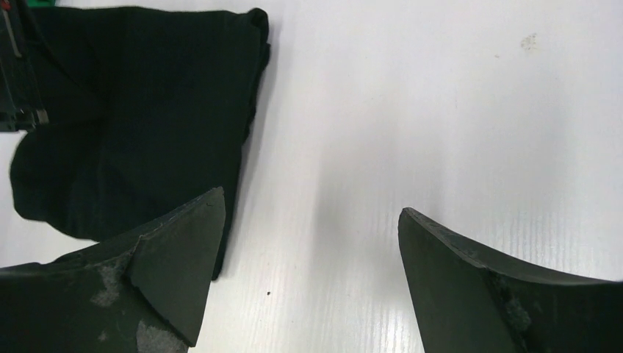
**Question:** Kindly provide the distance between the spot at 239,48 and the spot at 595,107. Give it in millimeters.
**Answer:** 275mm

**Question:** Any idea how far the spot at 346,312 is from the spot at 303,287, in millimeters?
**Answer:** 37mm

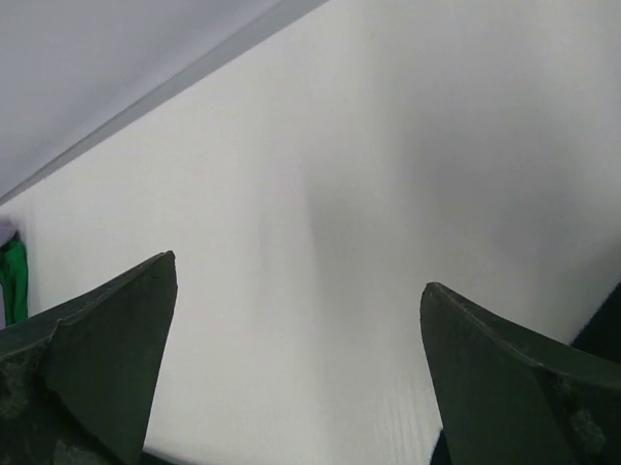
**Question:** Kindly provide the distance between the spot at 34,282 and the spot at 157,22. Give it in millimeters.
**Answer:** 288mm

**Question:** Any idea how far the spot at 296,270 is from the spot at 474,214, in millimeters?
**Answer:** 93mm

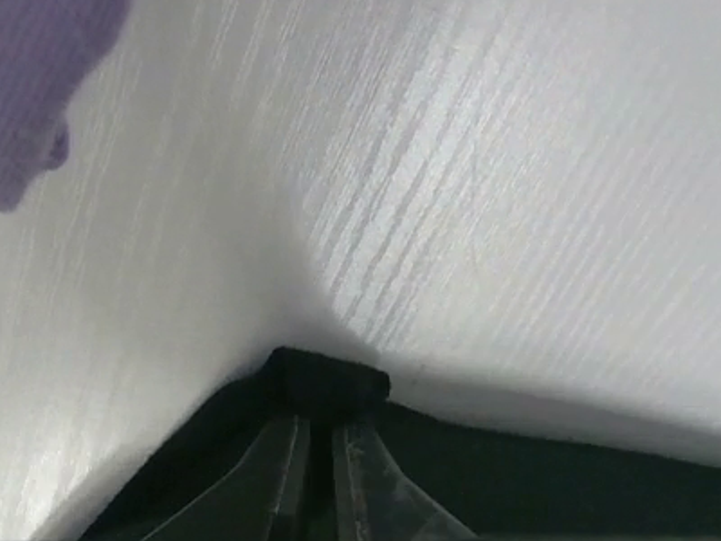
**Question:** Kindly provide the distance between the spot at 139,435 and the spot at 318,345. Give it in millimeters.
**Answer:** 39mm

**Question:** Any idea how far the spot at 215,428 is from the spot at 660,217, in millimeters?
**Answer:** 92mm

